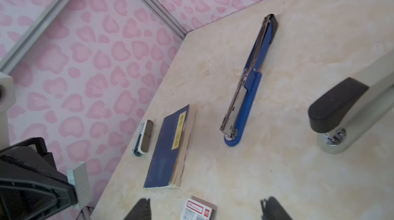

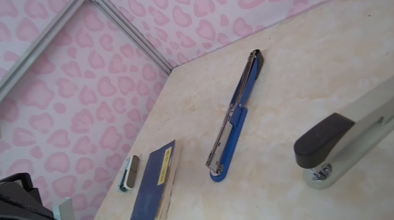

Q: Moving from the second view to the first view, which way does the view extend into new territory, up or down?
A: down
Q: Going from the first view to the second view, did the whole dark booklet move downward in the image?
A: yes
